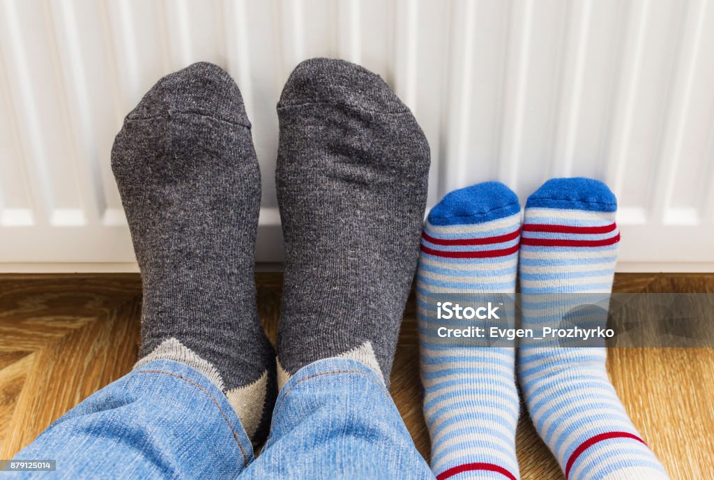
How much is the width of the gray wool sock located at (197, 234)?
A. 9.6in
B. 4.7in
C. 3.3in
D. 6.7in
C. 3.3in
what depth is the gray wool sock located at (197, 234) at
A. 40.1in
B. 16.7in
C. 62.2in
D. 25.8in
D. 25.8in
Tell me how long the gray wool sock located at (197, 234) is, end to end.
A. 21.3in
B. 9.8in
B. 9.8in
